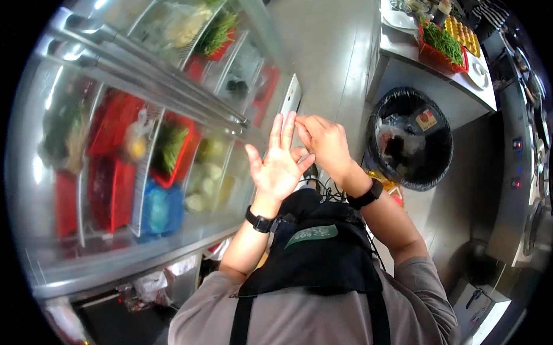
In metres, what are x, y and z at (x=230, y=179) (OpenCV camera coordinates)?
(-0.255, 0.037, 0.990)

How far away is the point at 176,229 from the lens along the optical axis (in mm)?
639

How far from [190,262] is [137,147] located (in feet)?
1.868

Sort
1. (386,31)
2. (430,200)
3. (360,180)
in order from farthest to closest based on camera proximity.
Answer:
1. (430,200)
2. (386,31)
3. (360,180)

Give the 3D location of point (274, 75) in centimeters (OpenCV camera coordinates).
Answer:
(-1.6, -61.4, 104.7)

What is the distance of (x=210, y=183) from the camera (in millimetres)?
906

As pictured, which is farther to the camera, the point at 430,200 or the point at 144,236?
the point at 430,200

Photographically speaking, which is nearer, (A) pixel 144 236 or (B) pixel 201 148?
(A) pixel 144 236

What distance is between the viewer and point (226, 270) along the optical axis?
1.157 ft

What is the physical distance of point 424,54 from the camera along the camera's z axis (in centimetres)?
50.6

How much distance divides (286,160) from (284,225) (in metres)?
0.140

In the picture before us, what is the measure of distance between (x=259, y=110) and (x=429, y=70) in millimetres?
996

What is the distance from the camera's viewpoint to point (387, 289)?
0.192 m

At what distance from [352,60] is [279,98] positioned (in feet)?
3.483

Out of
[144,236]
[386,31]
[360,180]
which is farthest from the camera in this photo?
[386,31]

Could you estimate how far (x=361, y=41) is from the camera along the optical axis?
56.21 inches

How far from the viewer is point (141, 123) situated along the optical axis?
0.430 metres

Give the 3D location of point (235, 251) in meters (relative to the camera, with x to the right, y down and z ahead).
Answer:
(-0.090, 0.172, 0.365)

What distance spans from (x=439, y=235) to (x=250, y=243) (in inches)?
73.33

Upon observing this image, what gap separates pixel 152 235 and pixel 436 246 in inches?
85.75

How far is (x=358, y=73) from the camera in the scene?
1419mm

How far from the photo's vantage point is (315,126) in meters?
0.275
